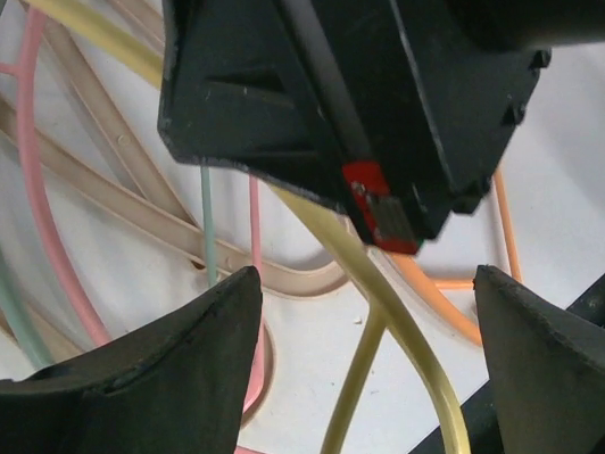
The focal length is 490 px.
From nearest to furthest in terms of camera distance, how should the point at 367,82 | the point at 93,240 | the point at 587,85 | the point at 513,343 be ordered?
the point at 367,82 → the point at 513,343 → the point at 93,240 → the point at 587,85

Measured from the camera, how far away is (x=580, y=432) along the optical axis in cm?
7.0

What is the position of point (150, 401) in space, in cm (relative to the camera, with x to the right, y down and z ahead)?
(-2.3, 2.7, 8.0)

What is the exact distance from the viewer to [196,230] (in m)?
0.272

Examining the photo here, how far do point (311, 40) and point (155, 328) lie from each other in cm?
6.6

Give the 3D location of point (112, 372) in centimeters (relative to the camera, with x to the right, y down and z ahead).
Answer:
(-2.8, 2.2, 7.8)

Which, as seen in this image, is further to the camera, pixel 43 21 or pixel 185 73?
pixel 43 21

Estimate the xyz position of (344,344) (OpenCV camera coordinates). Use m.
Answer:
(0.023, 0.063, 0.266)

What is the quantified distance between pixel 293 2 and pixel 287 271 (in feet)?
0.707

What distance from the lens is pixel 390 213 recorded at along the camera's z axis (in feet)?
0.251

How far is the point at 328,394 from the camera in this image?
0.845 feet

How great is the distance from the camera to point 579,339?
0.270ft

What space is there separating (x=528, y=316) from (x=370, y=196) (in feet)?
0.152

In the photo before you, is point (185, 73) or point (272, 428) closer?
point (185, 73)

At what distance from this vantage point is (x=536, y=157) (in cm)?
30.6

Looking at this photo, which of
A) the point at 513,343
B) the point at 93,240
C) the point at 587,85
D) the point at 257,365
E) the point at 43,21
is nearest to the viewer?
the point at 513,343

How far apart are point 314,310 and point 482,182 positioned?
203mm

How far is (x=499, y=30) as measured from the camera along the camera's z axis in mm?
61

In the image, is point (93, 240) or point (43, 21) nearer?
point (93, 240)

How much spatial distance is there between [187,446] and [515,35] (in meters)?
0.089

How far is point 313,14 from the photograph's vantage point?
6.1cm

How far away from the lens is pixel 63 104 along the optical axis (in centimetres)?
29.8

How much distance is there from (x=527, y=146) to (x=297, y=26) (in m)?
0.288
